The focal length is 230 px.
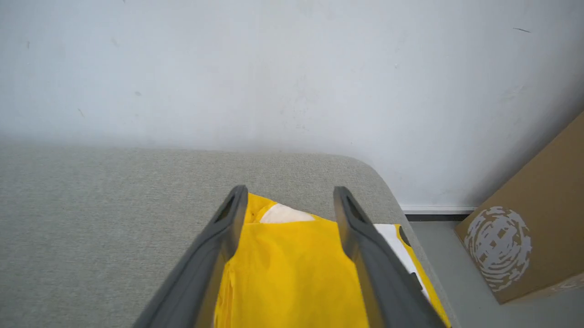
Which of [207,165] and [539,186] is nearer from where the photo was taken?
[207,165]

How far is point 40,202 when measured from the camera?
255 millimetres

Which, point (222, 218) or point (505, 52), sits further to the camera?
point (505, 52)

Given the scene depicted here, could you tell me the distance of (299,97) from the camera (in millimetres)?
438

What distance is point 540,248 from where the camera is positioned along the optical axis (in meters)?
0.43

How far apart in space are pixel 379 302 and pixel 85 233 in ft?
1.00

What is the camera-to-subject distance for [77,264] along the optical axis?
0.21 meters

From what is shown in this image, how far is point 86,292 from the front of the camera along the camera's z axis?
19.3 cm

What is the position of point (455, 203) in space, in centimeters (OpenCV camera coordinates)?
(54.5, 13.4, 73.0)

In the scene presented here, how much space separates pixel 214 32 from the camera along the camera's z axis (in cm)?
35.1

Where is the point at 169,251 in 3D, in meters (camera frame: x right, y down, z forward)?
(-0.127, 0.093, 0.234)

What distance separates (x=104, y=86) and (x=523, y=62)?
0.80 metres

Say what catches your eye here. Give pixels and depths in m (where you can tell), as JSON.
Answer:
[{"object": "cardboard box", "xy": [543, 214]}, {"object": "floor", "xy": [461, 282], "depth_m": 0.530}, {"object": "garment", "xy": [292, 274], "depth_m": 0.204}]

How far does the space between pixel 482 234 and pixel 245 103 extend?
0.66 m

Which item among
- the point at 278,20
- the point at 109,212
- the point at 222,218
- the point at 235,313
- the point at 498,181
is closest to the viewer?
the point at 222,218

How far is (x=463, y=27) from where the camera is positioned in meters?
0.37

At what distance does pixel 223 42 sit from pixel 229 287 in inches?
13.87

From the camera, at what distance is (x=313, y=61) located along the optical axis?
0.39m
